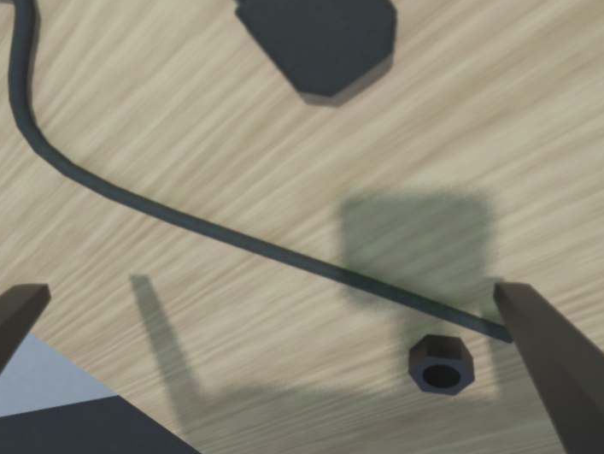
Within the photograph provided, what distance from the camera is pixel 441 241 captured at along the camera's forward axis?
0.504 ft

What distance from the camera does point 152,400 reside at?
0.24 metres

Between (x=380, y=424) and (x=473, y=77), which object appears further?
(x=380, y=424)

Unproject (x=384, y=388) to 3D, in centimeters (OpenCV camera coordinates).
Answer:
(3.2, 6.3, 20.1)

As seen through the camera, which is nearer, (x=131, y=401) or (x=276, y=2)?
(x=276, y=2)

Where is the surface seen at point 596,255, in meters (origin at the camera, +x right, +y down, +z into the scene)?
(0.084, 0.008, 0.146)

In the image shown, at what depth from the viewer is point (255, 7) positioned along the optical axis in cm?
11.1

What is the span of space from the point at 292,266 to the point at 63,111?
8.3cm

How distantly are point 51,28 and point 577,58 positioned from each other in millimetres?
132

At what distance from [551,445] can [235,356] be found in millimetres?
130

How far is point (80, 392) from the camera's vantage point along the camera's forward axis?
0.810 ft

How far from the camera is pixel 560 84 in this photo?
0.395 feet

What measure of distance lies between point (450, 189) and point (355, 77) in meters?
0.04

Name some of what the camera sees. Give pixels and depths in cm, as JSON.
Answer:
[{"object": "nut", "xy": [440, 374], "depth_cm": 18.3}]

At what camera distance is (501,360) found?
179 millimetres

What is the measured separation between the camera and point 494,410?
7.72 inches

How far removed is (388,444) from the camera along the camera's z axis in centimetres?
22.3

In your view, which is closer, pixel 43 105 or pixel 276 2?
pixel 276 2
